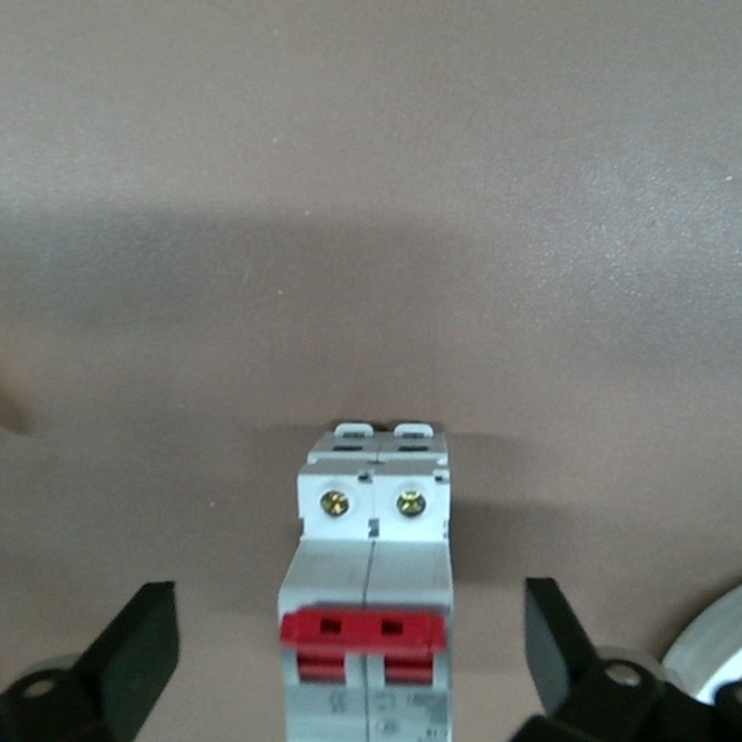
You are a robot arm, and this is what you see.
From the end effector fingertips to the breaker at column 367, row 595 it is 4.6 centimeters.
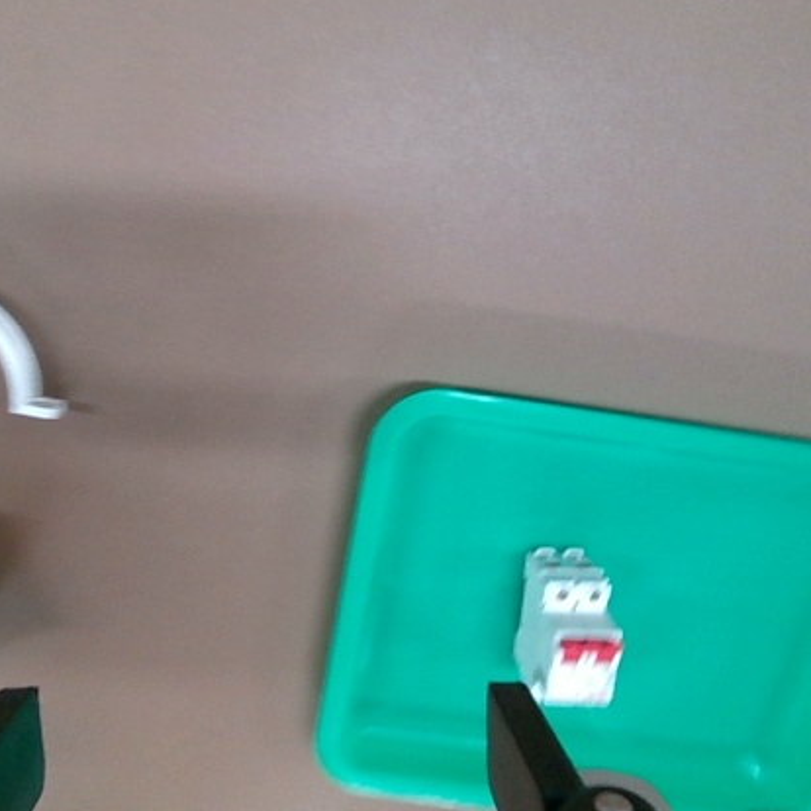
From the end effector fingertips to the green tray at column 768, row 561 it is 40.2 centimeters.
